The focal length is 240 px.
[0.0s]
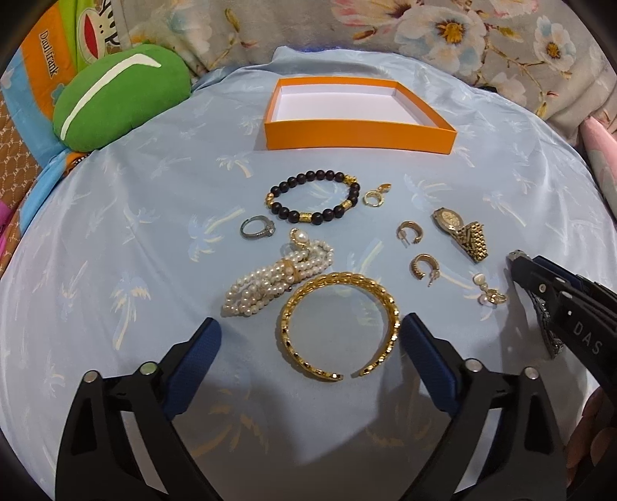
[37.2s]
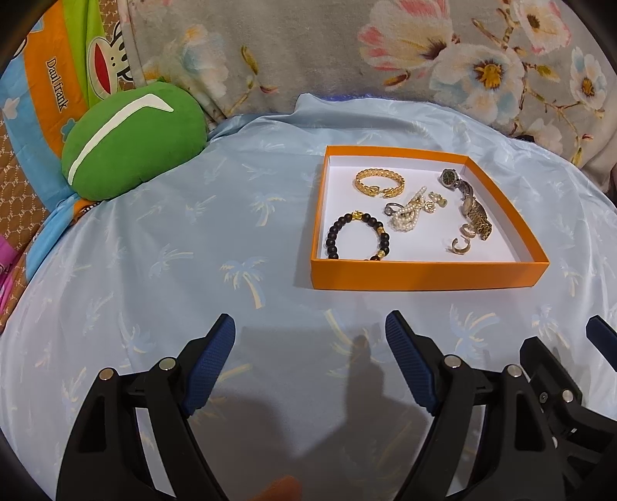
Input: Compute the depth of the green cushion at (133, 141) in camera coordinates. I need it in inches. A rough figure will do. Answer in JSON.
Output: {"result_in": 13}
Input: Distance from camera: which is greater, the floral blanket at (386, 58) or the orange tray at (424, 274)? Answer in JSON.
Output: {"result": "floral blanket"}
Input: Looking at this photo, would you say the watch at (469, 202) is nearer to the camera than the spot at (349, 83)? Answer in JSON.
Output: {"result": true}
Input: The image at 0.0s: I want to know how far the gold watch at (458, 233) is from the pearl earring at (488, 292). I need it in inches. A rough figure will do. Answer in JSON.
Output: {"result_in": 2}
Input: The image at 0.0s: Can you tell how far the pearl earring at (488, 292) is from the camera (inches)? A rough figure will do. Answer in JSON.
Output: {"result_in": 5}
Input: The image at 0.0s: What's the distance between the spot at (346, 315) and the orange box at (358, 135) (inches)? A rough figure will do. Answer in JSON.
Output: {"result_in": 7}
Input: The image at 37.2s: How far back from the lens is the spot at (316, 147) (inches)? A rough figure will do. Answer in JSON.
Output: {"result_in": 14}
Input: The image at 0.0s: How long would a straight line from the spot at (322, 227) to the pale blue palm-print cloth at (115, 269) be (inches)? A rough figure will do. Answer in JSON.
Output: {"result_in": 6}
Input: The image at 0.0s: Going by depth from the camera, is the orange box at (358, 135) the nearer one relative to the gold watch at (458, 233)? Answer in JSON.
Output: {"result": false}
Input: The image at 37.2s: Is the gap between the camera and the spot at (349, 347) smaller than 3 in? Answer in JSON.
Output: {"result": false}
